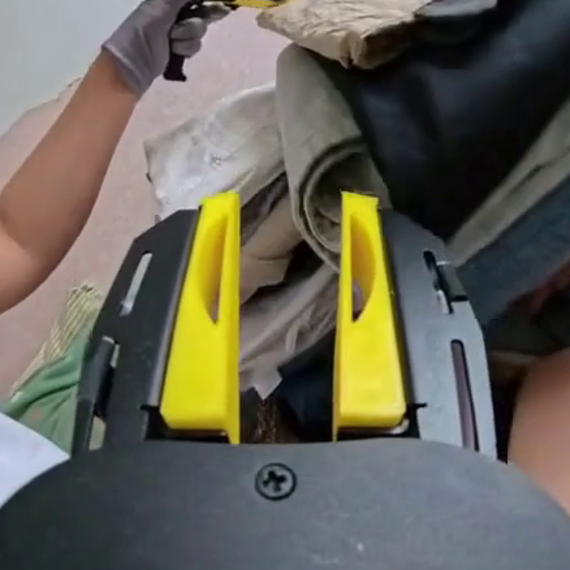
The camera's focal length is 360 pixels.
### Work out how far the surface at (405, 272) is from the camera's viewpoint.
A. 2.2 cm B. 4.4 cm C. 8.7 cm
C

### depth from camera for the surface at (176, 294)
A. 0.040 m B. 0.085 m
B

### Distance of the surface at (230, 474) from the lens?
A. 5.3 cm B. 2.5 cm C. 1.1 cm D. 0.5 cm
A

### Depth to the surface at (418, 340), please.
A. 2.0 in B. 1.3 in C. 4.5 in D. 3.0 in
D

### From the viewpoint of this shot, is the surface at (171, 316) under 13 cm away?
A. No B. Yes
B

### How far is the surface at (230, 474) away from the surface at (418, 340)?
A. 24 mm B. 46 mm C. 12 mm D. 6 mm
B

